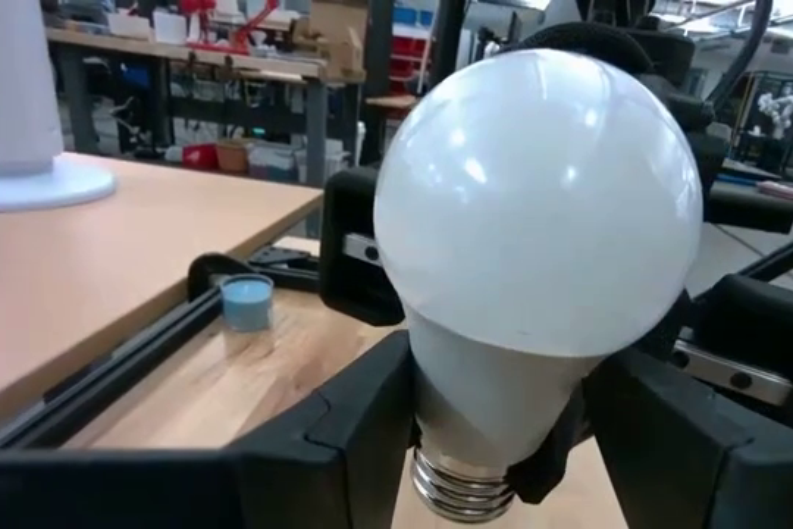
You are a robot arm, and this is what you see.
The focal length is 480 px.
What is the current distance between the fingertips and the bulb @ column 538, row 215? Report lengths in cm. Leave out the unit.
5.0
